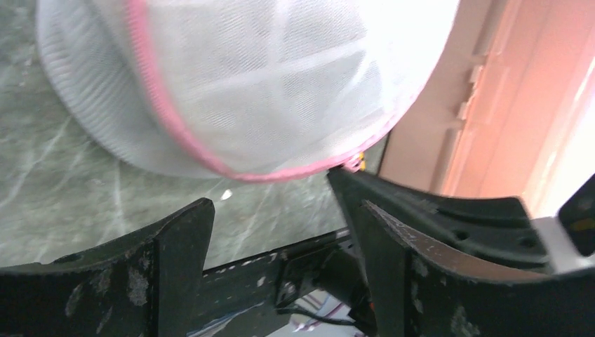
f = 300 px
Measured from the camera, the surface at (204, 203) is 5.3 in away.
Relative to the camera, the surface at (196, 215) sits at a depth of 4.9 in.
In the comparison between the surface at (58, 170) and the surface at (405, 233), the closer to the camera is the surface at (405, 233).
